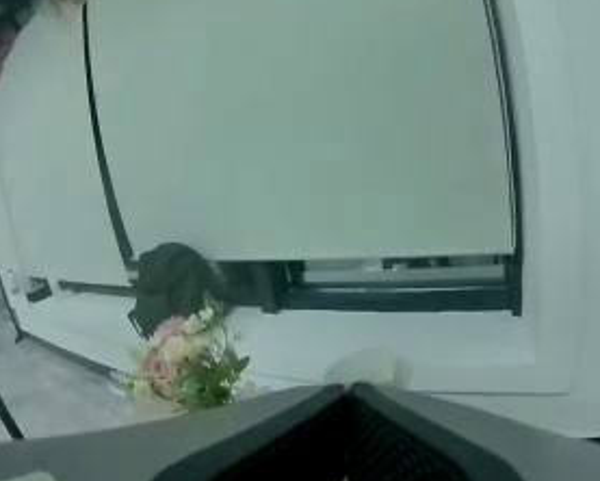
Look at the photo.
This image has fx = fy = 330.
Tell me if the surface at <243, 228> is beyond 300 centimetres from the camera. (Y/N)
N
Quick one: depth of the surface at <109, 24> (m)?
I'd say 1.29 metres.
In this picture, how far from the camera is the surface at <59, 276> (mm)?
Maybe 2123 millimetres.
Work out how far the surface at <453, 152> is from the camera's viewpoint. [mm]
Roughly 789 millimetres.
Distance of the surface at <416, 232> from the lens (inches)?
35 inches or so.
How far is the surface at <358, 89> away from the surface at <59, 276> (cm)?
About 237 centimetres apart.
